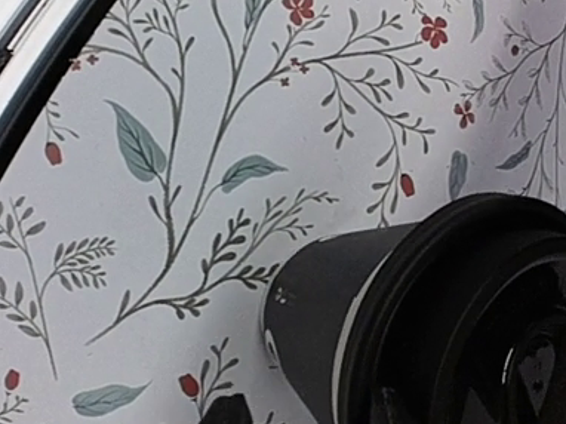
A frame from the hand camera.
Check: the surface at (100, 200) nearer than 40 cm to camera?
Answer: yes
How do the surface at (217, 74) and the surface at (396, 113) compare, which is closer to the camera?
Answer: Closer: the surface at (217, 74)
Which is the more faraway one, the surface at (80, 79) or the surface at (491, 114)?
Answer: The surface at (491, 114) is more distant.
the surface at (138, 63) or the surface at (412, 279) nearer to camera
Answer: Looks like the surface at (412, 279).
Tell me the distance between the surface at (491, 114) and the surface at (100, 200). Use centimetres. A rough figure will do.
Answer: About 20 cm apart.
